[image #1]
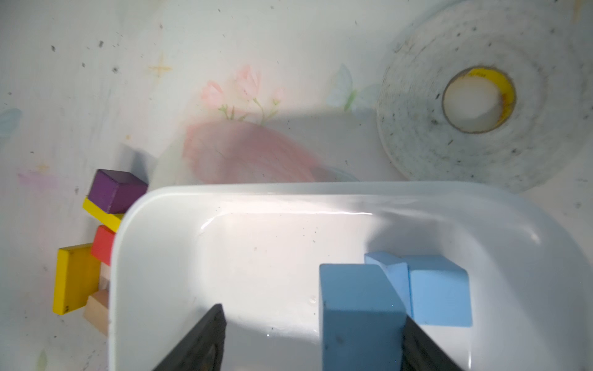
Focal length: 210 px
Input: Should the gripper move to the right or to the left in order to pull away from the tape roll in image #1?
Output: left
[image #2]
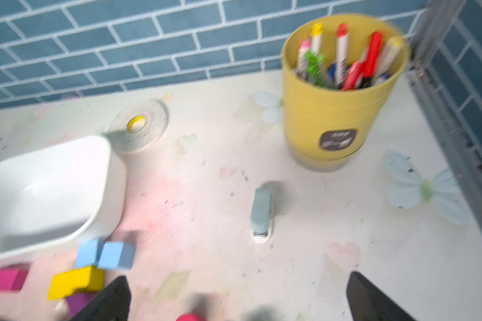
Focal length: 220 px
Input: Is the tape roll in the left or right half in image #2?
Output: left
